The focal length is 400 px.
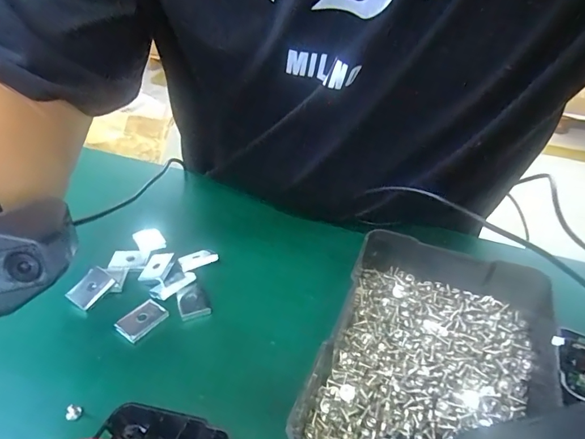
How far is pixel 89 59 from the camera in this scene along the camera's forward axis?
242 mm

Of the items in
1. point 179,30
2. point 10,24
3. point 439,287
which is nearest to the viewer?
point 10,24

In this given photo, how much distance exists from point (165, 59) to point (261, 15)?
0.10m

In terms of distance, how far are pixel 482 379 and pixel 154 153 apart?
0.92 meters

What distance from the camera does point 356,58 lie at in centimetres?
22.4

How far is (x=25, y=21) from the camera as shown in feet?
0.71

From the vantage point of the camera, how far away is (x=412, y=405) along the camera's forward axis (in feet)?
0.72

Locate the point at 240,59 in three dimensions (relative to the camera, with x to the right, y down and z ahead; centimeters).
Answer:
(-3.2, -9.8, 24.7)

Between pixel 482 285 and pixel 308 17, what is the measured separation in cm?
20.1

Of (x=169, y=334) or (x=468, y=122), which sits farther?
(x=169, y=334)

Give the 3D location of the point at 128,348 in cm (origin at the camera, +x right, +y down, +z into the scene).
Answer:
(-10.4, 8.2, 25.6)

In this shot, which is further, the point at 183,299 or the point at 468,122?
the point at 183,299

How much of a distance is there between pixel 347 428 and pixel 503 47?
0.673 feet

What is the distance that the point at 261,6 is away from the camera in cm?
21.8

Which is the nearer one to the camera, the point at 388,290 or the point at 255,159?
the point at 388,290

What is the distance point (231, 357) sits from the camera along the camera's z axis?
25.3cm

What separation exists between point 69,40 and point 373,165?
0.20 m

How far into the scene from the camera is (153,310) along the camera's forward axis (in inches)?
10.66

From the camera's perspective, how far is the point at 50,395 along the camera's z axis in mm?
227

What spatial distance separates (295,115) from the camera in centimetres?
26.8

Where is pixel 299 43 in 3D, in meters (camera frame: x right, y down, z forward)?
(0.004, -0.099, 0.229)

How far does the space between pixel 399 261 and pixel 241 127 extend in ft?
0.50

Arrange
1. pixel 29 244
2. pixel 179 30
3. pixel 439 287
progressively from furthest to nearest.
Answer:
pixel 439 287
pixel 179 30
pixel 29 244
